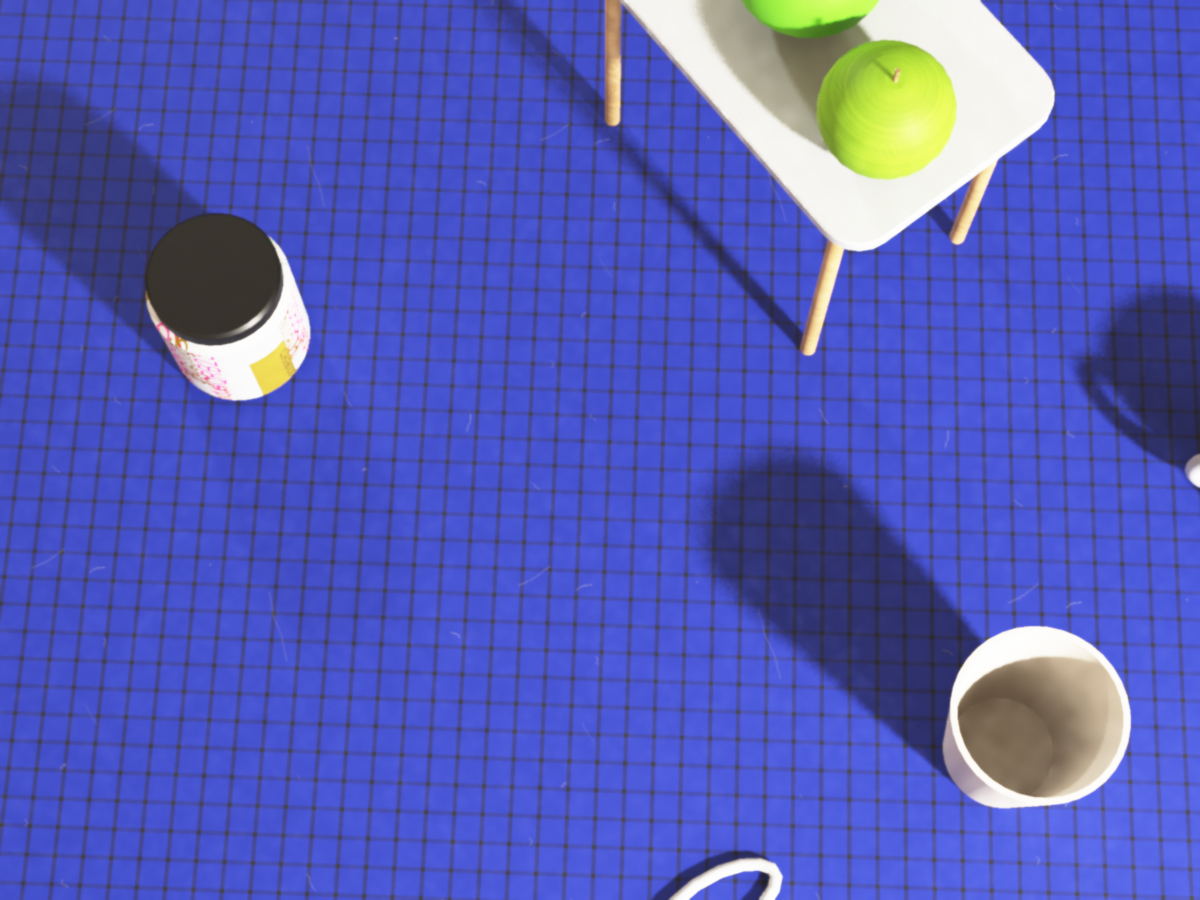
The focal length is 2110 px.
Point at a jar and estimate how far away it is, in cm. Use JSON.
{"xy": [227, 306], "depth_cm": 116.1}
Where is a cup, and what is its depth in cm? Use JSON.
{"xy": [1035, 720], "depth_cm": 119.2}
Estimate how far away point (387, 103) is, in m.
1.310
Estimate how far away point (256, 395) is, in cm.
124.4
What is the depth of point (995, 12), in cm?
132.8
